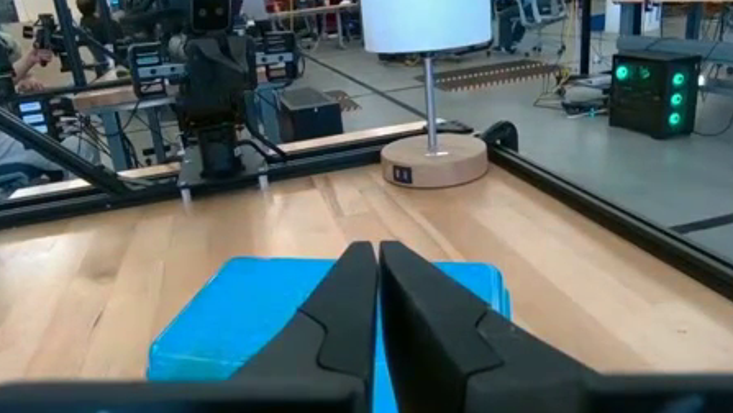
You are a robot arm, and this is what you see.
Query: Depth reading at the point at 314,361 (centimeters)?
Result: 6.1 centimeters
Query: Depth reading at the point at 691,84 (centimeters)?
Result: 308.6 centimeters
Query: Depth reading at the point at 84,127 (centimeters)?
Result: 180.8 centimeters
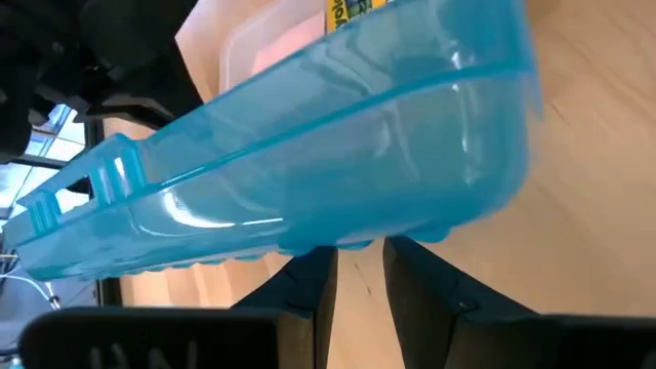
Query: Depth reading at the point at 602,216 (centimeters)?
Result: 14.9 centimeters
Query: Depth reading at the point at 296,192 (centimeters)?
Result: 9.3 centimeters
Query: Depth reading at the point at 341,267 (centimeters)?
Result: 22.2 centimeters
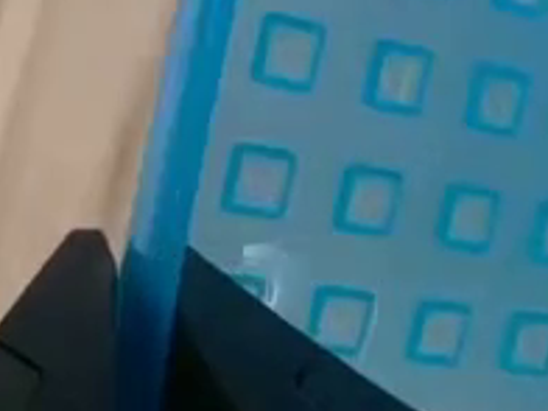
Query: Depth reading at the point at 300,348 (centimeters)?
Result: 7.9 centimeters
Query: Depth reading at the point at 127,102 (centimeters)?
Result: 22.6 centimeters
Query: Depth reading at the point at 121,185 (centimeters)?
Result: 22.6 centimeters
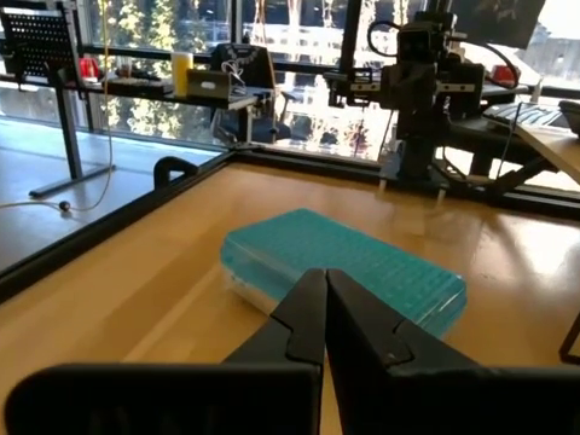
Query: Depth reading at the point at 33,170 (centimeters)?
Result: 309.1 centimeters
Query: Depth reading at the point at 216,250 (centimeters)?
Result: 48.2 centimeters
Query: Depth reading at the point at 96,116 (centimeters)?
Result: 378.9 centimeters
